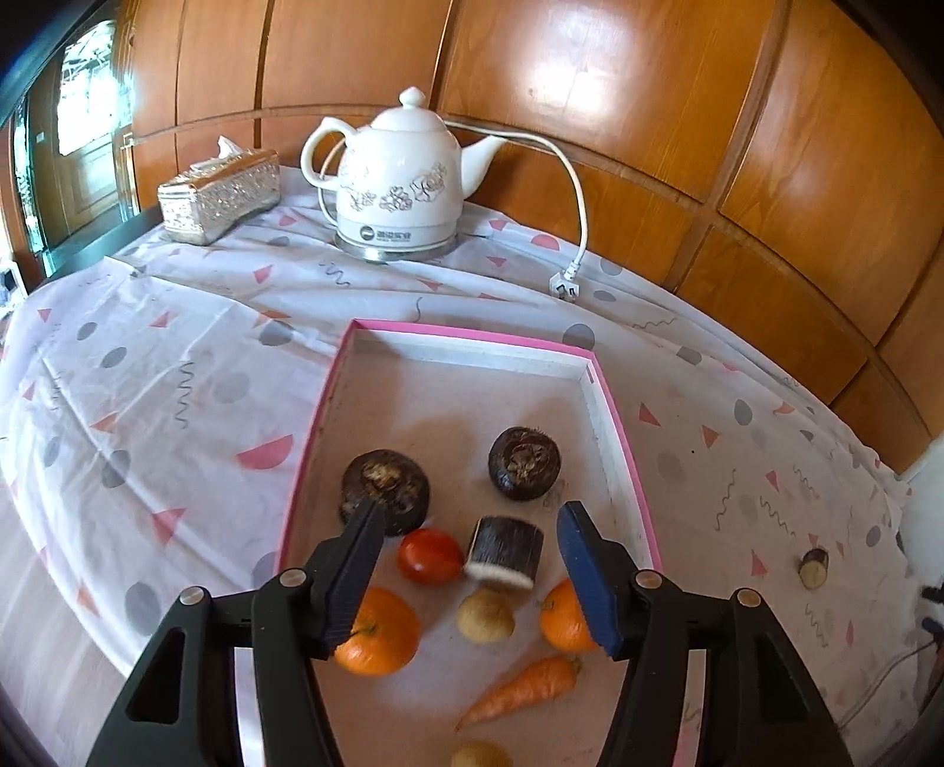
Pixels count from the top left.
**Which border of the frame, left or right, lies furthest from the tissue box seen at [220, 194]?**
right

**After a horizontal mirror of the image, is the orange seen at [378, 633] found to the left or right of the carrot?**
right

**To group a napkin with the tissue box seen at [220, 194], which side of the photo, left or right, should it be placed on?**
left

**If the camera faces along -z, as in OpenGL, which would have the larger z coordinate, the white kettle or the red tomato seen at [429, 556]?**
the red tomato

